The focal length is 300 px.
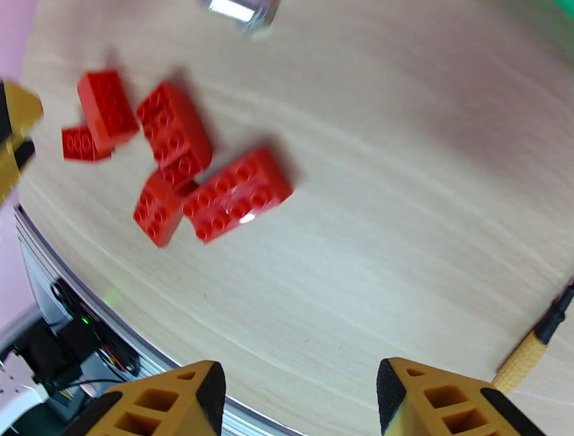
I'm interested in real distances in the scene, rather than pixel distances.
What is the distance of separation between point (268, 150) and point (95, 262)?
0.263 m

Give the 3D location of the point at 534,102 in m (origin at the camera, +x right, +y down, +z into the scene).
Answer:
(0.124, -0.064, 0.107)

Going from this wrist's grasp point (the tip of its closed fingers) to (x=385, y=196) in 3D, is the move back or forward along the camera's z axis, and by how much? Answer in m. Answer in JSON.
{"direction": "forward", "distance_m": 0.067}

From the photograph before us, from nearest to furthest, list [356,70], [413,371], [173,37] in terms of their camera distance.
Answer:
[413,371] < [356,70] < [173,37]

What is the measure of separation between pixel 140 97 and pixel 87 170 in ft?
0.362

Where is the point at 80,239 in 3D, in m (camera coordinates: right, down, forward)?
(-0.257, 0.016, 0.285)

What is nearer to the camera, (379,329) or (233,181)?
(233,181)

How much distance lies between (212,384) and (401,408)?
55 mm

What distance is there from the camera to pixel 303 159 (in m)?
0.164

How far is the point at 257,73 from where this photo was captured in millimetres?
152

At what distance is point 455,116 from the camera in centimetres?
12.8

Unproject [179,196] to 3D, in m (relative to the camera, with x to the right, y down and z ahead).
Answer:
(-0.076, -0.019, 0.186)

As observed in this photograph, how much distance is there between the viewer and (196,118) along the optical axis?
6.75 inches

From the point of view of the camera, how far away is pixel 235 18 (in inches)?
4.88

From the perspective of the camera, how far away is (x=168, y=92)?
0.508 ft

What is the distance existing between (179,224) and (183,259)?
30mm

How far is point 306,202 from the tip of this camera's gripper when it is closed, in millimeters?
104

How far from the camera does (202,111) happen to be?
172mm

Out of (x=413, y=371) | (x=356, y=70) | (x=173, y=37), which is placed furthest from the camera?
(x=173, y=37)

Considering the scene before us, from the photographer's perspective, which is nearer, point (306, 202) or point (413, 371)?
point (413, 371)

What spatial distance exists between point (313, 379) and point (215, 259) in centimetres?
12.9

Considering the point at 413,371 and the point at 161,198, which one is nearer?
the point at 413,371

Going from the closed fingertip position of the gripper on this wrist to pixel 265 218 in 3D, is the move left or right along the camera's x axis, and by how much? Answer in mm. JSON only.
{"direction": "left", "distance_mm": 22}

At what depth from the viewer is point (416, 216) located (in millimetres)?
155

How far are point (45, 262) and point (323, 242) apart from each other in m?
0.487

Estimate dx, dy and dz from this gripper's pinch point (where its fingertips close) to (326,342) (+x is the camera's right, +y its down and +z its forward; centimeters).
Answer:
(1.9, 3.6, 11.9)

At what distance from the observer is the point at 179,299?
9.76 inches
